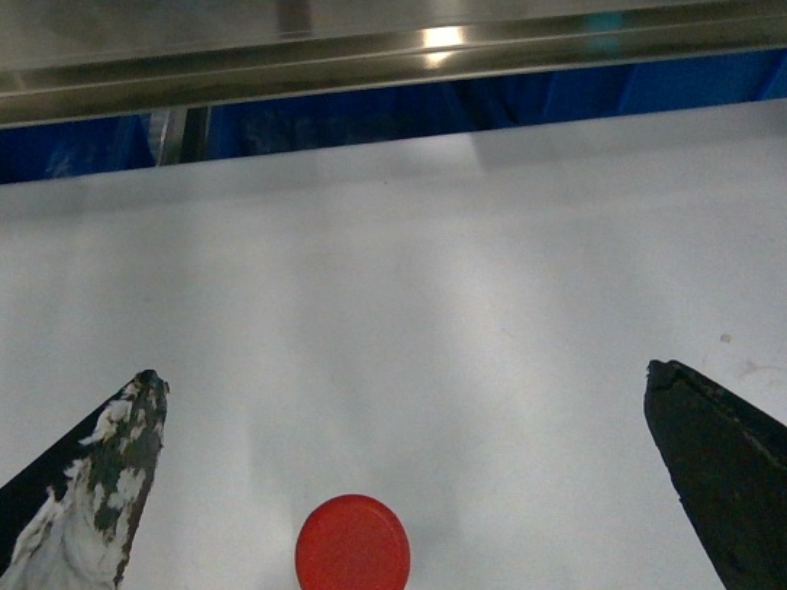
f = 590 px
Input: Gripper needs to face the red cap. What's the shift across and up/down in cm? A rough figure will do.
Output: 1 cm to the left and 11 cm down
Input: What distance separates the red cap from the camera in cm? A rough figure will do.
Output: Around 19 cm
